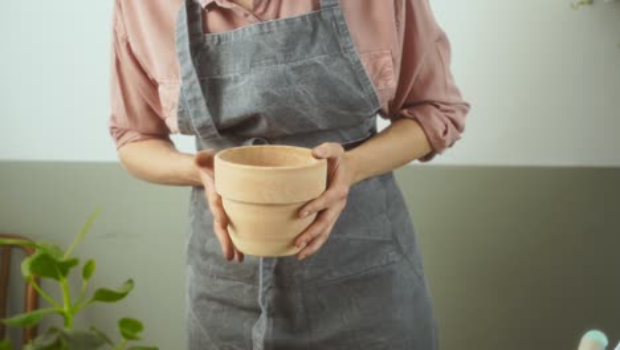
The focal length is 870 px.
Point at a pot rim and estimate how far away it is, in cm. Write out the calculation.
Pixel: (272, 167)
Edges: (215, 155), (326, 161)
Size in the image = √((326 - 215)² + (161 - 155)²) = 111 px
Actual size ≈ 15.1 cm
Distance = focal length · actual size / size in the image = 870 · 15.1 / 111 = 118.4 cm
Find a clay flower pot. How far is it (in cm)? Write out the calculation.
Pixel: (268, 195)
Edges: (257, 255), (276, 145)
Size in the image = √((276 - 257)² + (255 - 145)²) = 112 px
Actual size ≈ 15.1 cm
Distance = focal length · actual size / size in the image = 870 · 15.1 / 112 = 117.3 cm
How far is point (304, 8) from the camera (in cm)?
142.6
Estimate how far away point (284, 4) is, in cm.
143.1
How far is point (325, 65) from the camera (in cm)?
142.2
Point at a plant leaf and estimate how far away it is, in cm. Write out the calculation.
Pixel: (82, 232)
Edges: (65, 257), (100, 208)
Size in the image = √((100 - 65)² + (257 - 208)²) = 60 px
Actual size ≈ 9.4 cm
Distance = focal length · actual size / size in the image = 870 · 9.4 / 60 = 136.3 cm
